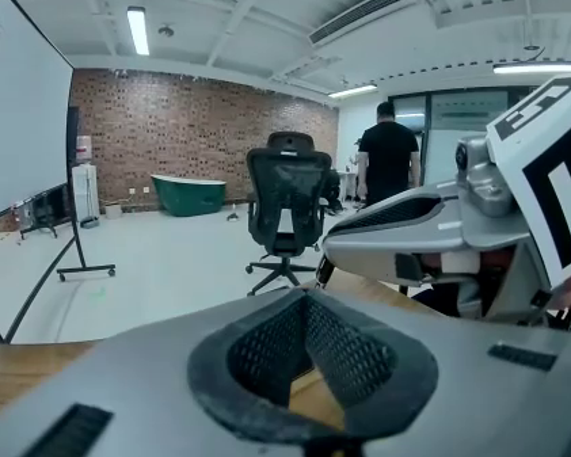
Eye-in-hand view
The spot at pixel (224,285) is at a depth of 176.4 centimeters.
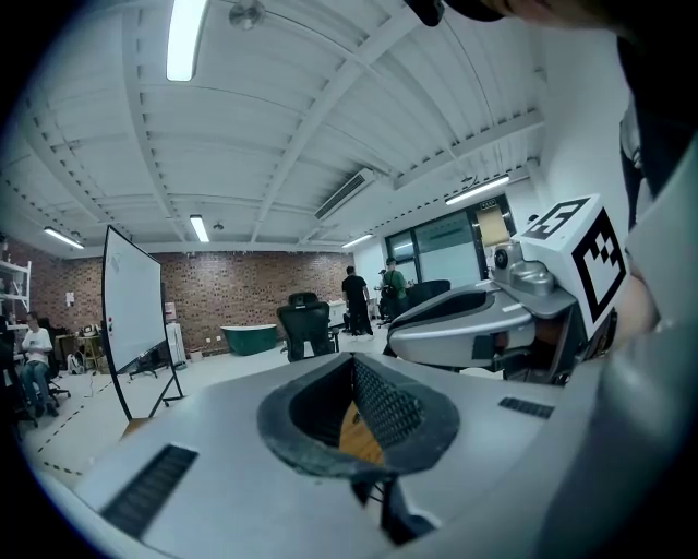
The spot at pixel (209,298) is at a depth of 321.8 centimeters.
